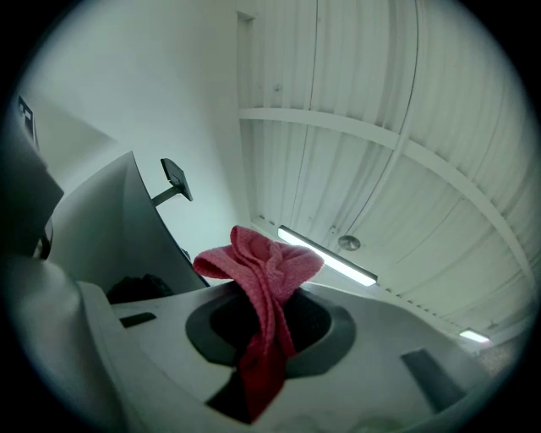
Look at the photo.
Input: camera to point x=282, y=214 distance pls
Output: 1.890 m
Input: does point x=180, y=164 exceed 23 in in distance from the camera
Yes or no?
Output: yes
